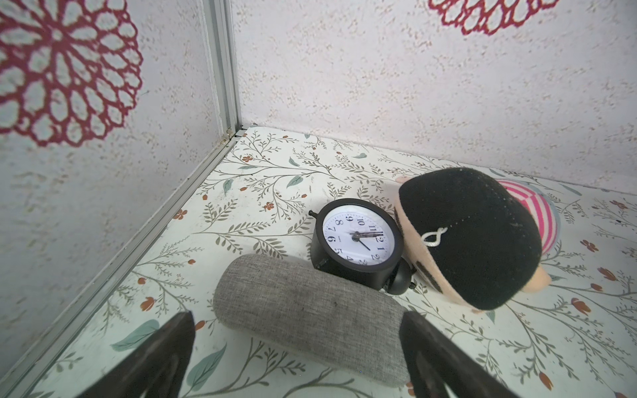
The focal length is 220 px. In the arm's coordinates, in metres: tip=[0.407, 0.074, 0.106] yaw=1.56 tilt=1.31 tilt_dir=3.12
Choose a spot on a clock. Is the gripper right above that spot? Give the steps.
Clock: at (357, 236)
Where the gripper would land: (297, 382)
Offset right in the image ~ 0.057 m
Offset up in the image ~ 0.102 m
Image right, in the arm's axes = (cos(yaw), sin(yaw)) = (cos(1.56), sin(1.56)) = (0.011, 1.000)
Image up, in the arm's axes = (-sin(yaw), cos(yaw)) = (-1.000, 0.011)
Move = offset right * image right + offset up * image up = 0.057 * (0.011, 1.000) + 0.102 * (-1.000, 0.011) = (-0.101, 0.058) m
Target = tip + move = (0.407, 0.074) + (-0.101, 0.058) = (0.306, 0.132) m
Distance to move = sqrt((-0.101)**2 + 0.058**2) = 0.116 m
Lined up (within 0.02 m)? 0.116 >= 0.02, so no
